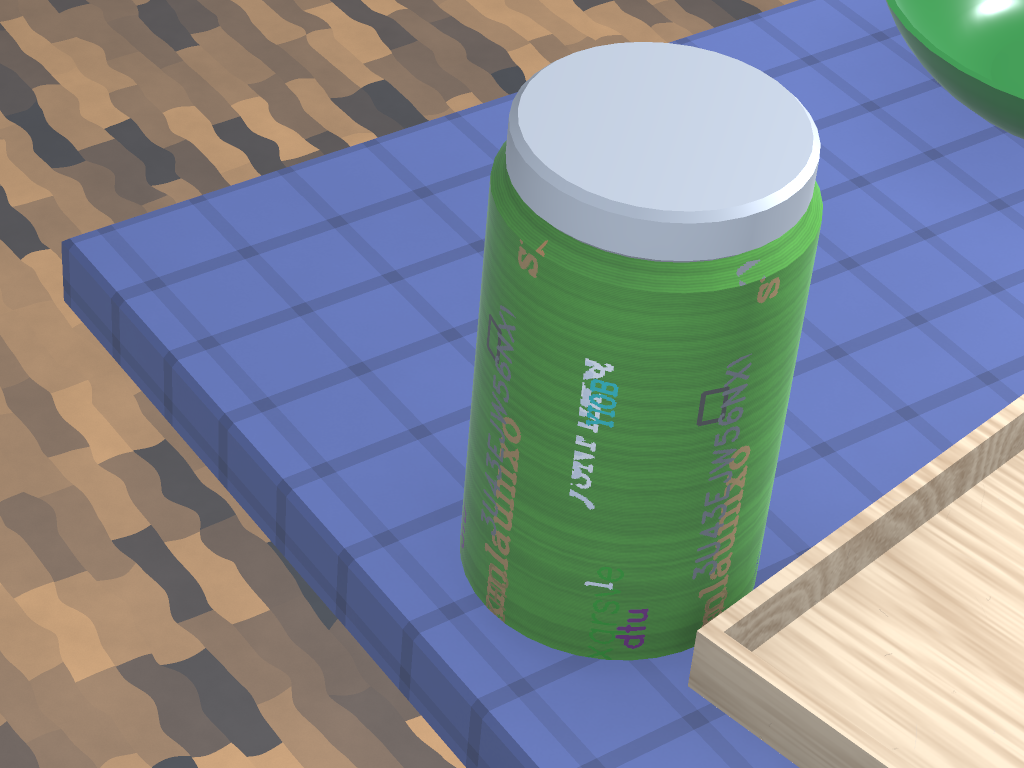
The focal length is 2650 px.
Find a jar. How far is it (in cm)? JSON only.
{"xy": [636, 344], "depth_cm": 63.3}
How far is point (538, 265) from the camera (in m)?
0.63
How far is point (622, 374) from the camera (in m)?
0.64
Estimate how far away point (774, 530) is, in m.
0.76
